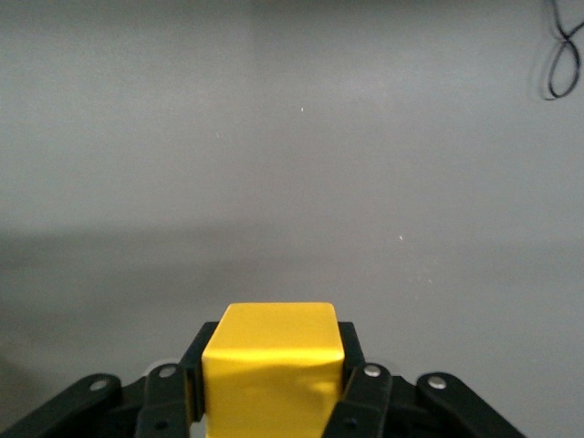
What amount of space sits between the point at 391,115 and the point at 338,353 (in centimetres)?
41.8

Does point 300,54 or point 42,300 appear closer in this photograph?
point 300,54

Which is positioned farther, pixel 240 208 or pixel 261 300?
pixel 261 300

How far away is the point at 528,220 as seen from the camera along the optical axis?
0.515 metres

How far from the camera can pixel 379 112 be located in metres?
0.479

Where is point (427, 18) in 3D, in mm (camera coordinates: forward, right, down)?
(448, 171, -259)

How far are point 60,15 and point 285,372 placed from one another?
0.545 metres

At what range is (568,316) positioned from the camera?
554mm

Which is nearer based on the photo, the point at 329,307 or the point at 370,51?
the point at 329,307

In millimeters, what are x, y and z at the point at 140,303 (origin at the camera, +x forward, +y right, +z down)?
(557, -244, 132)

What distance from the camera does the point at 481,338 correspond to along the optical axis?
1.857 feet

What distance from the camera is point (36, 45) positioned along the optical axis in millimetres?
462

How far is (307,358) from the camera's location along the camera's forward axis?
124 mm

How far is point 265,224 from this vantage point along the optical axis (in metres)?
0.521

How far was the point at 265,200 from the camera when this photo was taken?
0.512 m

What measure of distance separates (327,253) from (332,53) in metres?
0.277

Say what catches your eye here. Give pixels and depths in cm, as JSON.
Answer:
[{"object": "yellow block", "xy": [272, 360], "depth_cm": 12.5}]

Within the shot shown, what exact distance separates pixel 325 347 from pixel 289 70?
16.45 inches
